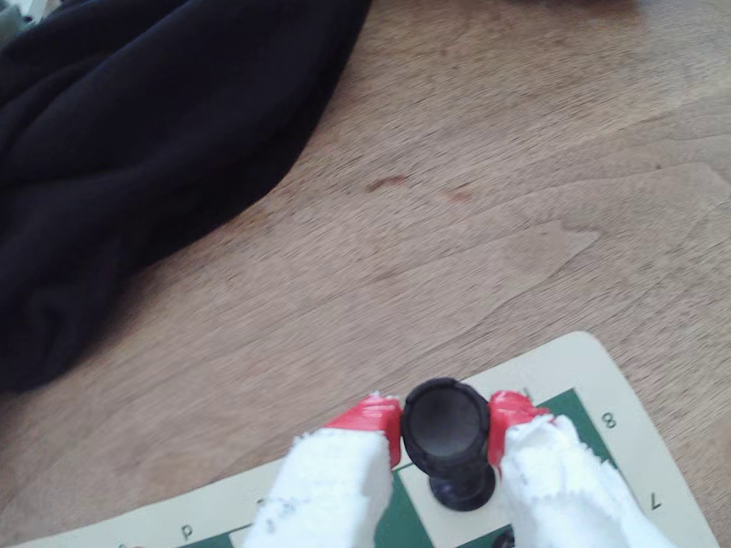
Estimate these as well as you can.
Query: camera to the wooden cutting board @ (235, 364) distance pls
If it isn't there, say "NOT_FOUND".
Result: NOT_FOUND
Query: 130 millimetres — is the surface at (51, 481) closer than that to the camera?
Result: no
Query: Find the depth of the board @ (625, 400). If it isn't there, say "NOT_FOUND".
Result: ~220 millimetres
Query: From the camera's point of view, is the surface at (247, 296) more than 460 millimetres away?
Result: no
